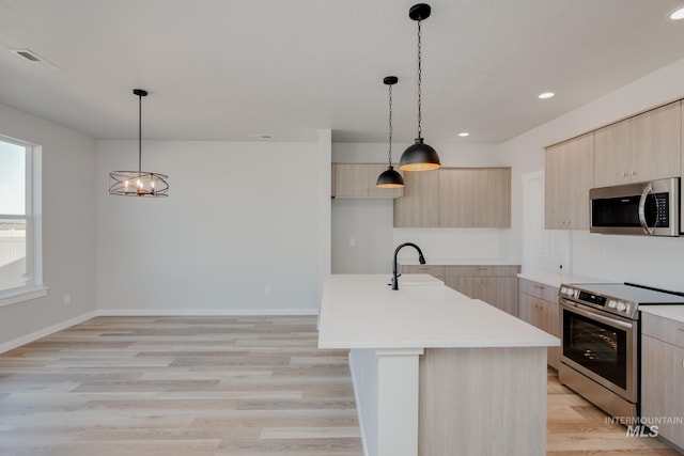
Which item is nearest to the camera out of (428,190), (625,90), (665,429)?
(665,429)

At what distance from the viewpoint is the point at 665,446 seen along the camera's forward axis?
2139 mm

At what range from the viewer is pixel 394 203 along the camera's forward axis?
515 cm

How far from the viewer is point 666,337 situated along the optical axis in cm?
204

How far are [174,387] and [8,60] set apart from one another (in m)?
2.92

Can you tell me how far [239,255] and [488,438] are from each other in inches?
167

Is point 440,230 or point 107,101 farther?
point 440,230

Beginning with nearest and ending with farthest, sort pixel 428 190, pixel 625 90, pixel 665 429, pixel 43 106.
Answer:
pixel 665 429
pixel 625 90
pixel 43 106
pixel 428 190

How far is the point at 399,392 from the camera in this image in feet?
5.04

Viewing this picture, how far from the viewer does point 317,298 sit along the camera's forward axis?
5.12 m

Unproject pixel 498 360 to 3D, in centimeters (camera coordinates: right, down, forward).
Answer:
(75, 64, 160)

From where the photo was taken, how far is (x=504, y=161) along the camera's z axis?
5105 millimetres

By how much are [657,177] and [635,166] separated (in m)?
0.21

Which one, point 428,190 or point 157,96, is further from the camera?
point 428,190

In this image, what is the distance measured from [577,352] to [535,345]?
5.73 ft

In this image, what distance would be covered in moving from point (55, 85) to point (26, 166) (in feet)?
5.23

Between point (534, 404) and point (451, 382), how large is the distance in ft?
1.36

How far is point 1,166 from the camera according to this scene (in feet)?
12.3

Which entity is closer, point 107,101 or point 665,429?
point 665,429

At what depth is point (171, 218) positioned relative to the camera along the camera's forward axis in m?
5.07

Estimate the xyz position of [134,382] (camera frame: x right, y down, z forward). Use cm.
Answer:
(-185, 138, 296)

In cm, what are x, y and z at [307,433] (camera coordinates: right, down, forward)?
(-24, 139, 227)

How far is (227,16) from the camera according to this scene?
6.61 feet
